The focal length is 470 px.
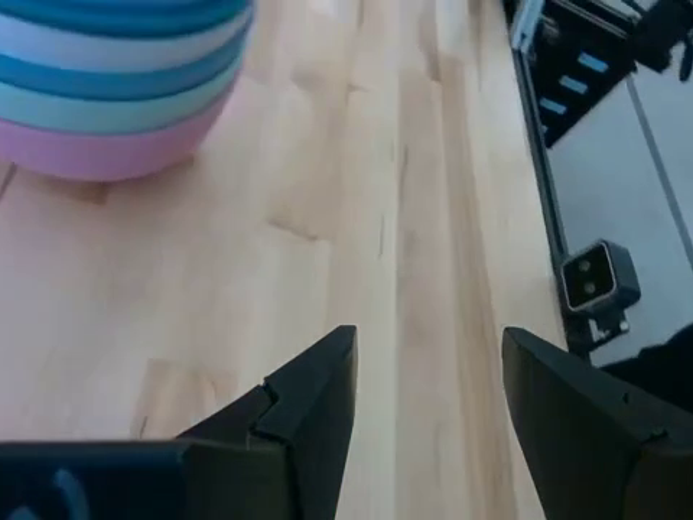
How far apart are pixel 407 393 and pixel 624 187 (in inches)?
81.66

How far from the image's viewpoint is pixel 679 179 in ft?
6.981

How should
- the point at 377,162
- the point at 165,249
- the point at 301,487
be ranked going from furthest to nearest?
1. the point at 377,162
2. the point at 165,249
3. the point at 301,487

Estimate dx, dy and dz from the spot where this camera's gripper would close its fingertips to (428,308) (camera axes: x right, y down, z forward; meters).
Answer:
(0.035, 0.012, 0.200)

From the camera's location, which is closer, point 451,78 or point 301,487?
point 301,487

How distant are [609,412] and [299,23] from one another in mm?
410

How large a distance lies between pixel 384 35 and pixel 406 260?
24.1 centimetres

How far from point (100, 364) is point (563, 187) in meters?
1.862

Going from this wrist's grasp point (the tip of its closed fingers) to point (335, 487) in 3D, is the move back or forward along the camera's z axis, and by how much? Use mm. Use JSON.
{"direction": "back", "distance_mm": 21}

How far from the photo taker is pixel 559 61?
0.625 metres

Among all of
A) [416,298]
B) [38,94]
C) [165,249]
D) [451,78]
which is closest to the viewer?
[38,94]

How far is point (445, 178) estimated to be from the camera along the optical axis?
375 millimetres

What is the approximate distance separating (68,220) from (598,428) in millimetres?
268

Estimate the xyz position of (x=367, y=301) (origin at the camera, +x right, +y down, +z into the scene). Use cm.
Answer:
(1.4, 2.6, 29.5)

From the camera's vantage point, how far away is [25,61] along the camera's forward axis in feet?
0.547

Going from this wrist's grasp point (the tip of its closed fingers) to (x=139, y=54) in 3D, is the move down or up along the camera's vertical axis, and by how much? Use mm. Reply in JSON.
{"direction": "up", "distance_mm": 93}

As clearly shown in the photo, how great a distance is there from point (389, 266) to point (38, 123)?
0.200m

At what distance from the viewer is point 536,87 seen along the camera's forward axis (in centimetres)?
66.3

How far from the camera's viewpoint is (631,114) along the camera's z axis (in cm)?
226.3

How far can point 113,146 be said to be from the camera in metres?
0.210

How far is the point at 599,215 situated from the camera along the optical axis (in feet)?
5.835

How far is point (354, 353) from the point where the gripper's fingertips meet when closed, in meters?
0.020

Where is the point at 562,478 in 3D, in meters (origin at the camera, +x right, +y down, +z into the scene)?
(0.036, 0.037, 0.074)

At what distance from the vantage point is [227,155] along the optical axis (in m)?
0.311

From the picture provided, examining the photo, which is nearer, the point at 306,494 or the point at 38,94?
the point at 306,494

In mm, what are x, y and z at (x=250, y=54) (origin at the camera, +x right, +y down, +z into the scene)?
(-72, -156, 362)
